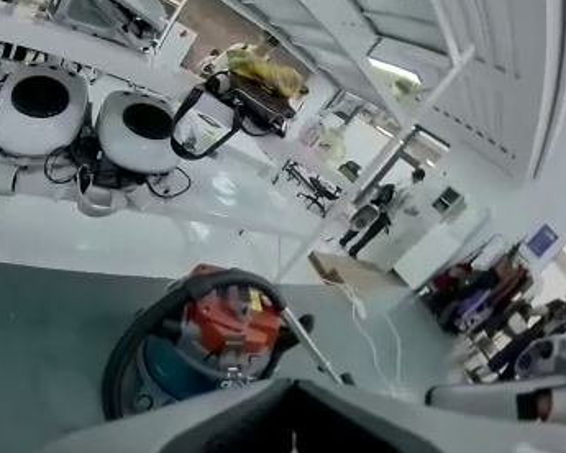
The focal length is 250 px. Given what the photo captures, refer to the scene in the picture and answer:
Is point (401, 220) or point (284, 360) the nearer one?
point (284, 360)

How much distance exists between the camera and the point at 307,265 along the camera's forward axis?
2606 millimetres

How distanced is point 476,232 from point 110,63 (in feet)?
14.400

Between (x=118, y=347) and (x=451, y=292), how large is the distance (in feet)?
13.140

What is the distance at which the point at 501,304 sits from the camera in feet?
8.657

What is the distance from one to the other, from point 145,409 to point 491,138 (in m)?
5.093

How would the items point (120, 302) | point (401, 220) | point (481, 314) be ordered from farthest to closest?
point (401, 220) > point (481, 314) > point (120, 302)

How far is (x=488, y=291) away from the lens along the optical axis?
8.877ft

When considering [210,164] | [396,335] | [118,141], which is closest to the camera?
[118,141]

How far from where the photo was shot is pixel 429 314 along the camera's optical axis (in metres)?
2.989

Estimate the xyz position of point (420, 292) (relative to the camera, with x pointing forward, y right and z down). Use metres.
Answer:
(3.396, 2.117, 0.984)

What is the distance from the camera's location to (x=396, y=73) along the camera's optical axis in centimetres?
317.5

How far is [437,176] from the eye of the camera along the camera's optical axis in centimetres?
365.4

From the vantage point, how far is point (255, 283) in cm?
56.0

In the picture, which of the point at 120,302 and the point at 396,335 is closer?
the point at 120,302

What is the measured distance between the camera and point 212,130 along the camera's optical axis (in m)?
1.573

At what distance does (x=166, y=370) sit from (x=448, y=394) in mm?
685

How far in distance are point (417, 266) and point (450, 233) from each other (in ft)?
2.378

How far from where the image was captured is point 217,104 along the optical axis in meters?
0.692

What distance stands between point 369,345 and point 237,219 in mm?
1264

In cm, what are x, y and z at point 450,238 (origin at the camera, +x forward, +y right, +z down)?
(325.3, 247.8, 13.5)

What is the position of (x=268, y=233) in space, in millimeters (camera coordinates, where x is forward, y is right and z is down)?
(1210, -72, 35)

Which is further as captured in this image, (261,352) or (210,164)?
(210,164)
